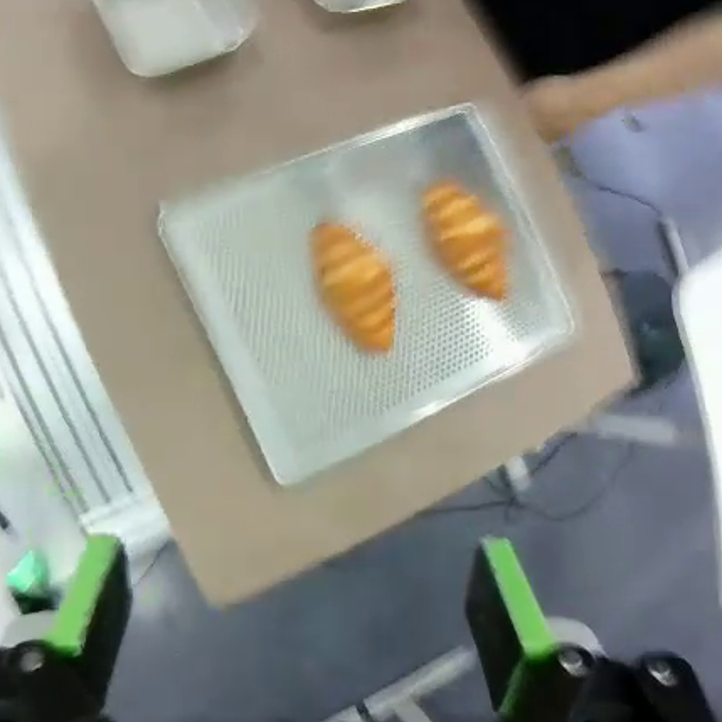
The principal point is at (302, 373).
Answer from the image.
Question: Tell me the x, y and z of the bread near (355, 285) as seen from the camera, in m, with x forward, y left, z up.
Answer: (0.579, -0.051, 0.085)

